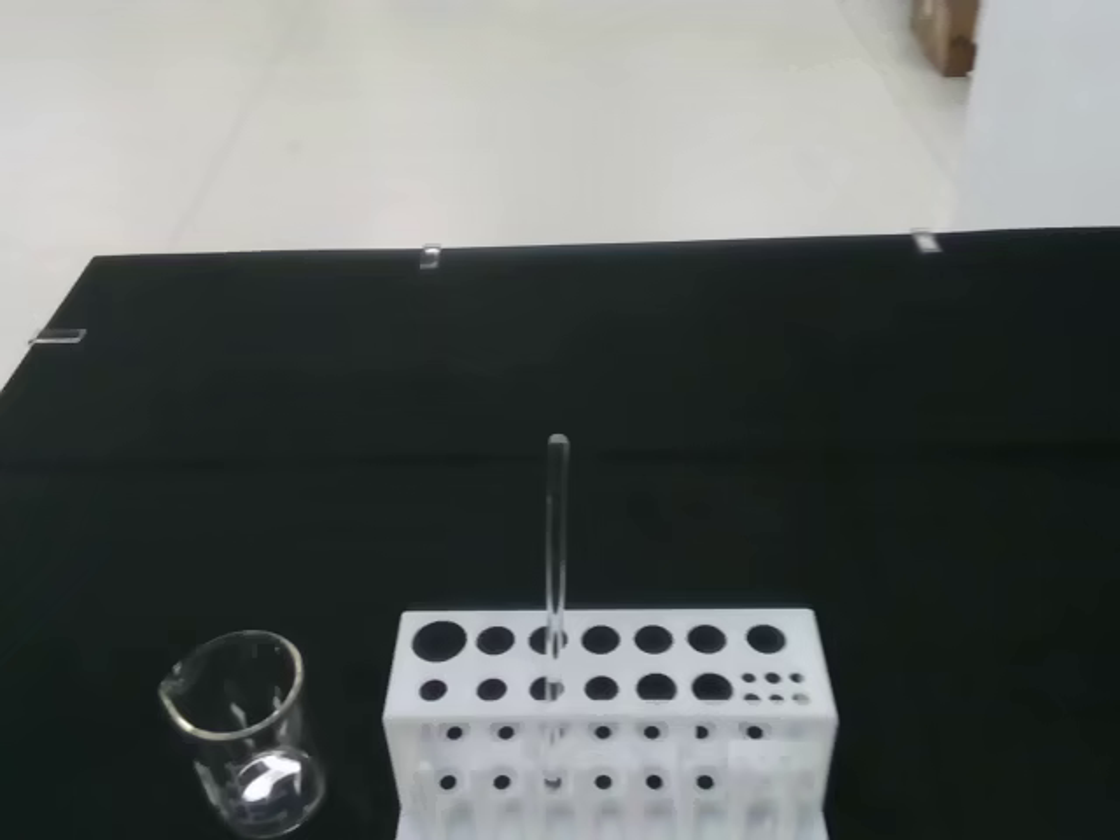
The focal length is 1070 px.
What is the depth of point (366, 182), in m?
2.78
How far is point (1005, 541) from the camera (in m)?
0.75
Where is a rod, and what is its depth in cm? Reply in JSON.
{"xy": [553, 580], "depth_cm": 51.3}
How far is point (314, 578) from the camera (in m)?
0.74
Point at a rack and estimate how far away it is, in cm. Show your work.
Position in the image: (611, 721)
Edges: (384, 724), (835, 724)
Size in pixels = 835 − 384 = 451 px
Actual size ≈ 22.7 cm
Distance = focal length × actual size / size in pixels = 1070 × 22.7 / 451 = 53.9 cm
